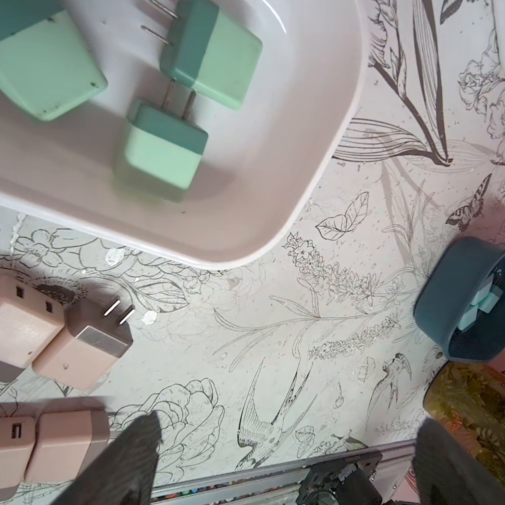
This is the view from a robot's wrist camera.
the plug seen at [92, 343] width estimate = 0.039 m.
the plug seen at [92, 343] depth from viewpoint = 0.215 m.
